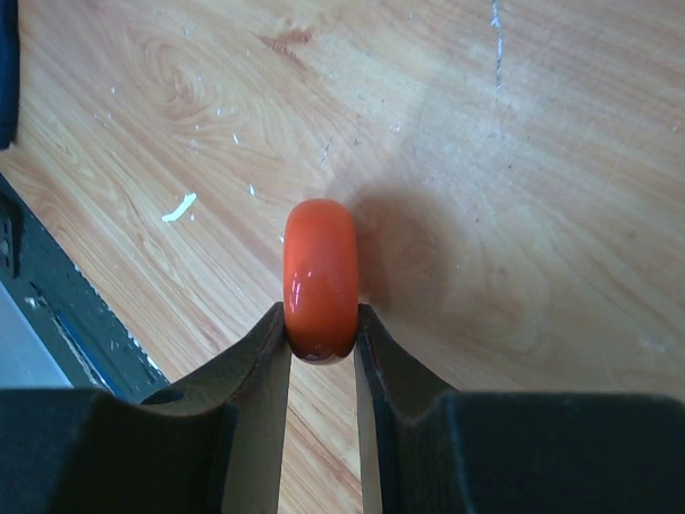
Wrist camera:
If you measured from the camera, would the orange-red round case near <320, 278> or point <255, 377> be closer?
point <255, 377>
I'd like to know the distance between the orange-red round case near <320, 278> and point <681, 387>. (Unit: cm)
9.0 cm
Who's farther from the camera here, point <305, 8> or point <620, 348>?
point <305, 8>
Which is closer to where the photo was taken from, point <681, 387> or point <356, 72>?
point <681, 387>
